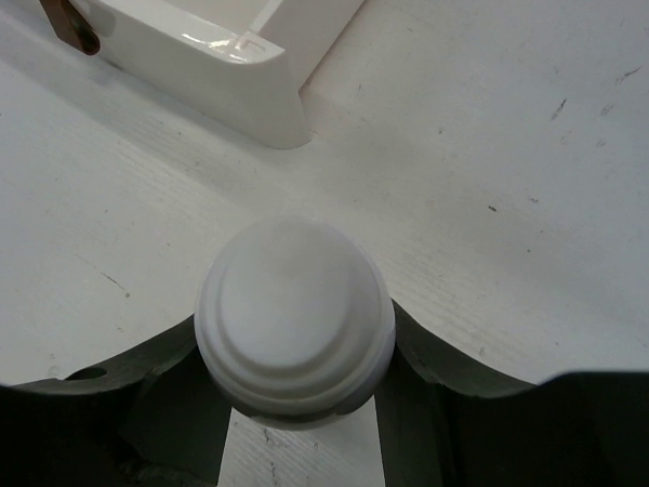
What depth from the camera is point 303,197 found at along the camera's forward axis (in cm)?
23.4

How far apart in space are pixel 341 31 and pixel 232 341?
0.223 m

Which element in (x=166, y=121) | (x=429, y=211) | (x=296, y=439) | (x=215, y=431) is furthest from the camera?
(x=166, y=121)

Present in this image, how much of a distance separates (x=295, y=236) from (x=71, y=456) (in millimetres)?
67

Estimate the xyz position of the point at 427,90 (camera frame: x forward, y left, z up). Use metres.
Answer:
(0.242, -0.059, 0.087)

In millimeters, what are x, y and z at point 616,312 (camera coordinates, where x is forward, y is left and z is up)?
(203, -142, -33)

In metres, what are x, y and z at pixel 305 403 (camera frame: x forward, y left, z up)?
(0.095, 0.004, -0.036)

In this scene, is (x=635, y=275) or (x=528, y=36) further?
(x=528, y=36)

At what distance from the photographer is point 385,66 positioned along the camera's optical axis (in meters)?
0.249

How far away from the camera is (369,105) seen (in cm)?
24.4

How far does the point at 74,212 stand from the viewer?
246 mm

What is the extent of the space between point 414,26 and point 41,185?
0.797ft

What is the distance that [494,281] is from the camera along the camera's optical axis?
0.697 feet

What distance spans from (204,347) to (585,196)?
0.209 m

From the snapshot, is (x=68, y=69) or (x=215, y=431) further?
(x=68, y=69)

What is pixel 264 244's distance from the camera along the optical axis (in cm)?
10.7

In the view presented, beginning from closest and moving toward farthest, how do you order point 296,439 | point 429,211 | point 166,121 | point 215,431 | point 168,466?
point 168,466, point 215,431, point 296,439, point 429,211, point 166,121

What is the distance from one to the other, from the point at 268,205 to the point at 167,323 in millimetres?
84

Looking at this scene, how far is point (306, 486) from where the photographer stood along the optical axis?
0.649 ft

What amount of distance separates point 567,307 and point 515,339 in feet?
0.099

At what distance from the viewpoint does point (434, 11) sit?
0.255 m

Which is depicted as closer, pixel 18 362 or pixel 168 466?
pixel 168 466

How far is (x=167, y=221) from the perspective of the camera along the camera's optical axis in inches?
9.40
